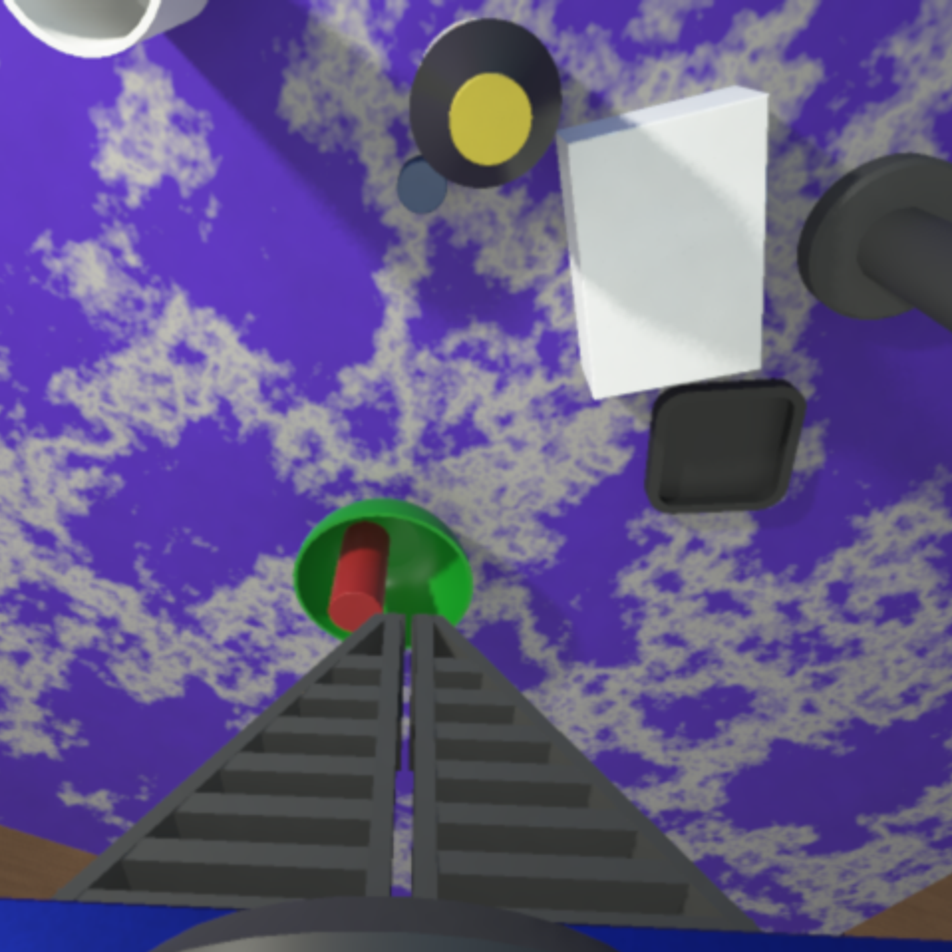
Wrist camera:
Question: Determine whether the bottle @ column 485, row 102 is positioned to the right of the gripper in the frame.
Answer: Yes.

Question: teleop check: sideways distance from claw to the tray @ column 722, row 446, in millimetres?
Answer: right: 212

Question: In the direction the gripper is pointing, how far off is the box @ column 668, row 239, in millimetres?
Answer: 311

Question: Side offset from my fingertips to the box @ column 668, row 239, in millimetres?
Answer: right: 132

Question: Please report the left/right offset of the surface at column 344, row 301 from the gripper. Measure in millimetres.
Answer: left: 47

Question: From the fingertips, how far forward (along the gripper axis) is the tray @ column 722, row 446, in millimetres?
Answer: 352

